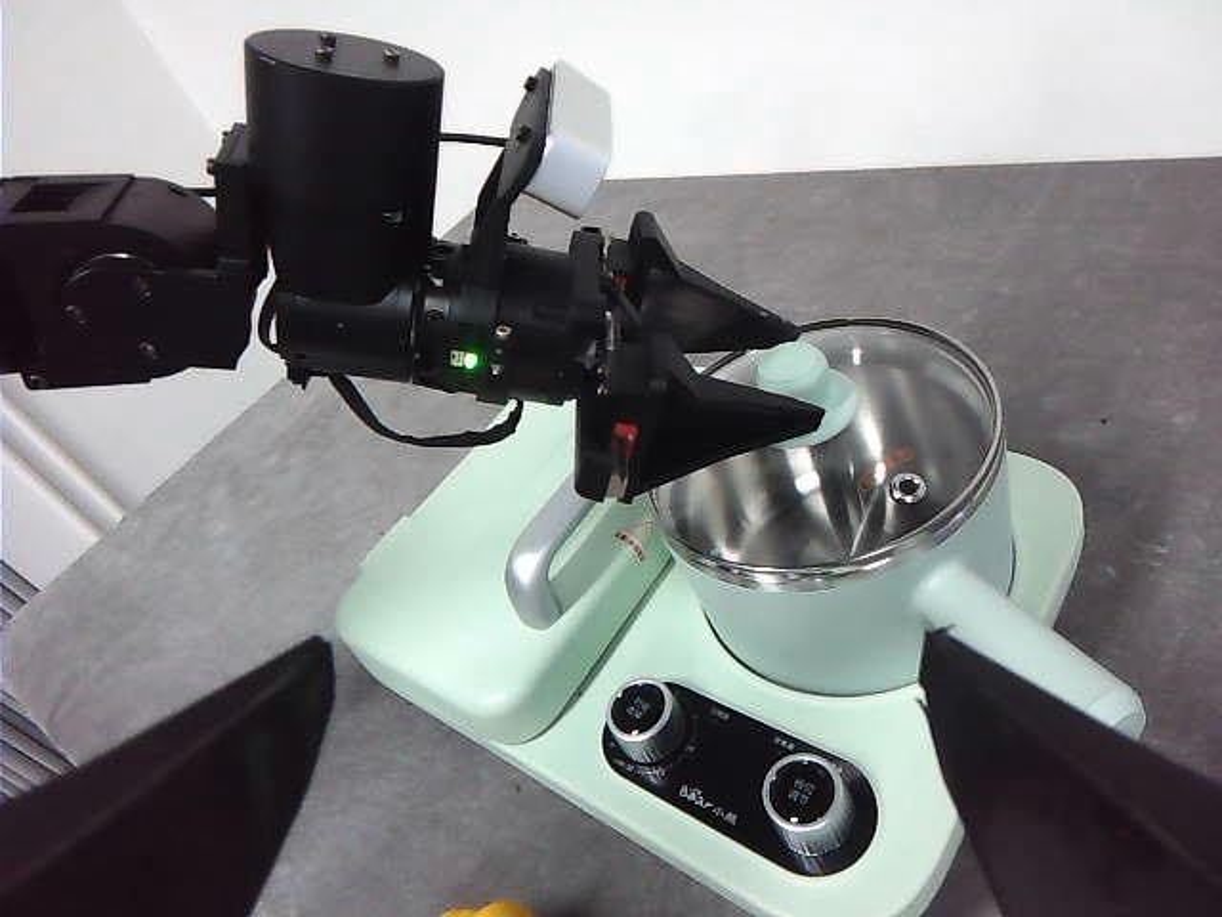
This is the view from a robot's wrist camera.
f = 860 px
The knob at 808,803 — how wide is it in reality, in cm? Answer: 3 cm.
